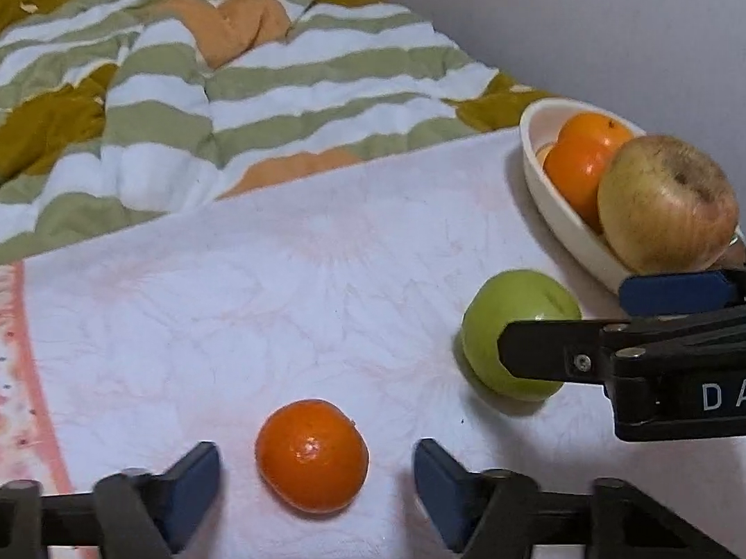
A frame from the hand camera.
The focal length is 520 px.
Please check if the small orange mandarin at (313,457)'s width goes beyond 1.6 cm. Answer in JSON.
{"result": true}
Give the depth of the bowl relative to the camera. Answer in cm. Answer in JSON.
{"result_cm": 30.0}
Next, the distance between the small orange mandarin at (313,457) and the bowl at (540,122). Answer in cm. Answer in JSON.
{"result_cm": 27.4}
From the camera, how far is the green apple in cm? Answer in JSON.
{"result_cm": 18.6}
